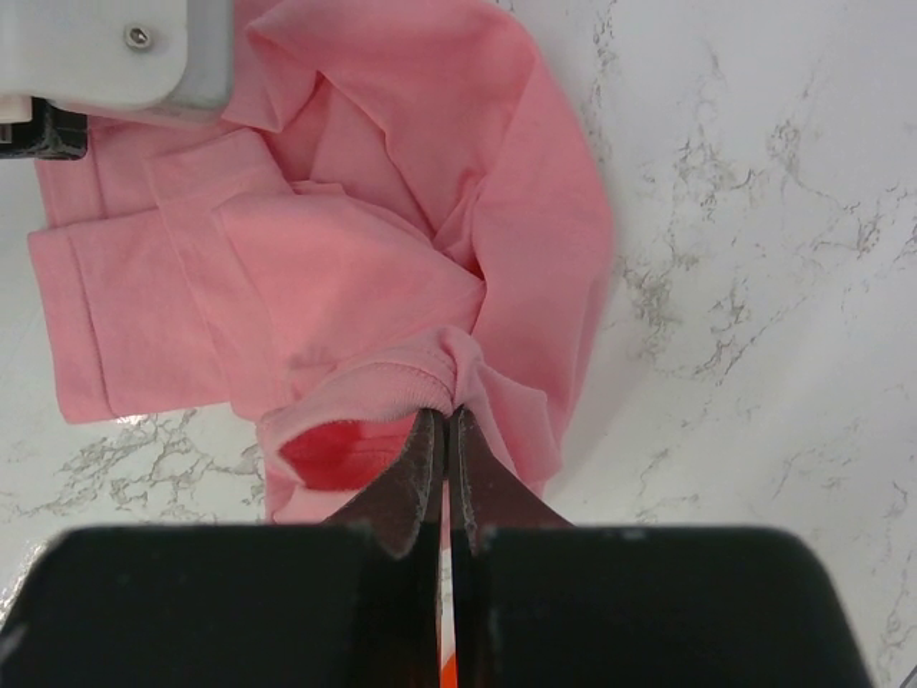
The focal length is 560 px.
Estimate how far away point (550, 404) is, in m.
0.249
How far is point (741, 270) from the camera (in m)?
0.291
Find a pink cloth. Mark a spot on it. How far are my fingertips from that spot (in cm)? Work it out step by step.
Where the fingertips would meet: pixel (448, 423), depth ≈ 14.9 cm
Pink cloth: pixel (358, 254), depth ≈ 21.2 cm
Forward = object depth - fingertip depth = 21.2 - 14.9 = 6.3 cm
Right of the fingertips ≈ -3.5 cm
Down from the fingertips ≈ -5.5 cm
Distance = sqrt(forward^2 + right^2 + down^2) = sqrt(6.3^2 + (-3.5)^2 + (-5.5)^2) = 9.1 cm
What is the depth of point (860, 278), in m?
0.293
